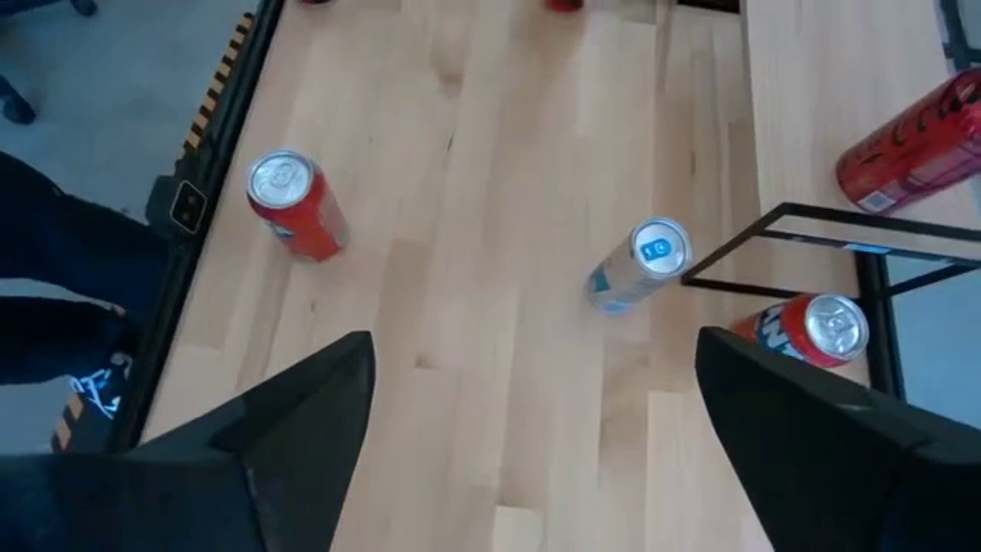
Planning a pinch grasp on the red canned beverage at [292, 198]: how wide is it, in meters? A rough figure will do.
0.06
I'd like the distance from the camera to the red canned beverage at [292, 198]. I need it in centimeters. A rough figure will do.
40
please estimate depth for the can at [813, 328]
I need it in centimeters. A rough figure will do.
41
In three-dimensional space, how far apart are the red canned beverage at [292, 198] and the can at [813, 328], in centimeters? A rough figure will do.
44
